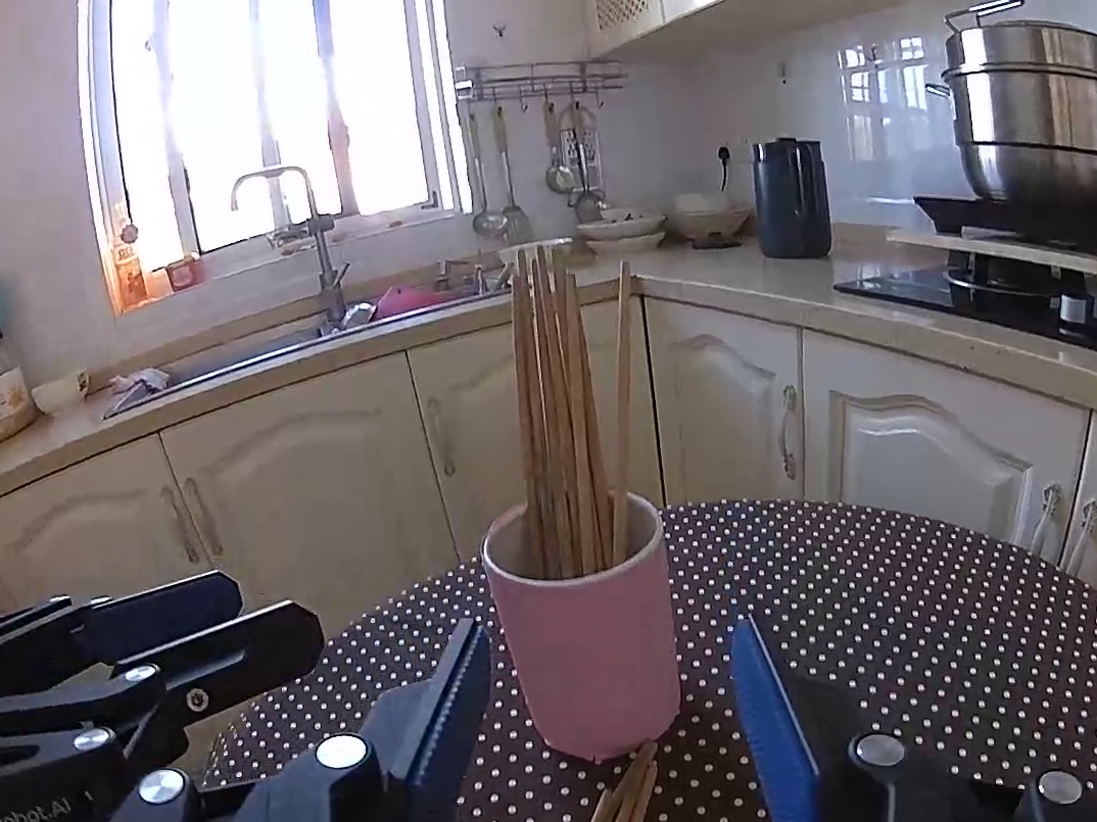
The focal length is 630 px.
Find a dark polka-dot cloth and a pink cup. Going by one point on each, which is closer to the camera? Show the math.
Dark polka-dot cloth: at (973, 651), depth ≈ 30.2 cm
Pink cup: at (593, 642), depth ≈ 25.3 cm
Depths: 25.3 < 30.2
Closer to the camera: pink cup
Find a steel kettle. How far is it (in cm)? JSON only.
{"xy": [792, 190], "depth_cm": 102.7}
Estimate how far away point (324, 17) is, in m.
1.162
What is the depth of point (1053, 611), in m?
0.312
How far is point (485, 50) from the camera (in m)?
1.299
